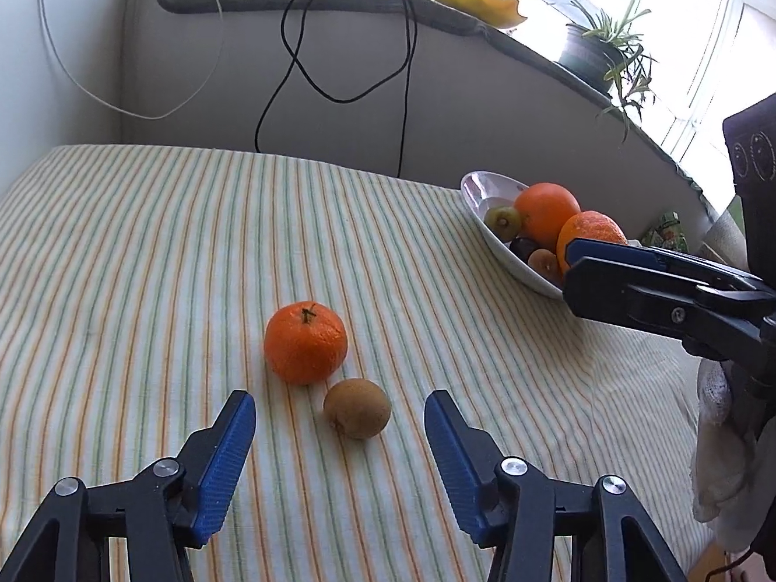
Tell me if the small brown fruit near (358,410) would slide into a 50 millimetres opening without touching the sides. (yes/no)
yes
please estimate depth for the potted plant
416 millimetres
